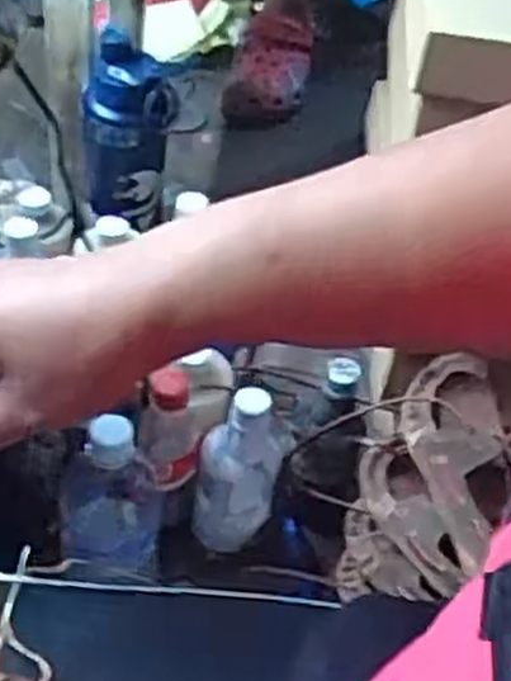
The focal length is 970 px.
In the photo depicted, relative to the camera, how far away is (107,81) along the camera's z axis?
937 millimetres

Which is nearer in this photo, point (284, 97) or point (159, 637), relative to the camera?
point (159, 637)

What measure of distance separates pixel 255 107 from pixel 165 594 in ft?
3.488

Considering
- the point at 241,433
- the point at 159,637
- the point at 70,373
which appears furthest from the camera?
the point at 241,433

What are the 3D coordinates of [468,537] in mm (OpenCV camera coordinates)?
(154, 143, 704)

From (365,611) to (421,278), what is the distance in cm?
13.7

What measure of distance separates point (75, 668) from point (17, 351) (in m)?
0.122

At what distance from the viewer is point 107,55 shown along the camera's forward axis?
93.6cm

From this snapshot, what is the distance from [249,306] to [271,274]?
1.4cm

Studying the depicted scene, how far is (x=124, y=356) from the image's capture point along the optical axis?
0.352m

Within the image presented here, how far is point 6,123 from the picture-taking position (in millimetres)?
1224

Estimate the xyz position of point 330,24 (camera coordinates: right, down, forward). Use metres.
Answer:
(0.111, -0.475, 1.500)

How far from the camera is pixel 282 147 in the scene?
141.1 centimetres

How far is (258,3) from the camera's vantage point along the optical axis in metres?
1.586

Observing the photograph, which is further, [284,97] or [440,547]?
[284,97]

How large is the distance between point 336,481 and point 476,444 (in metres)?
0.138

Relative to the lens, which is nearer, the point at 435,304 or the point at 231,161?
the point at 435,304

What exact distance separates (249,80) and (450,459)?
786 mm

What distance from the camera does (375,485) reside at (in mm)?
785

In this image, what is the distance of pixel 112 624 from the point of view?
39.0cm

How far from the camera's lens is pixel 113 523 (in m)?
0.718

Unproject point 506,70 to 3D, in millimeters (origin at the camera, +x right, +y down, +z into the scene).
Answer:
(157, -168, 626)

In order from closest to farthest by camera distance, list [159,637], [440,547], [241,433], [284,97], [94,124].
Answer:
[159,637], [440,547], [241,433], [94,124], [284,97]
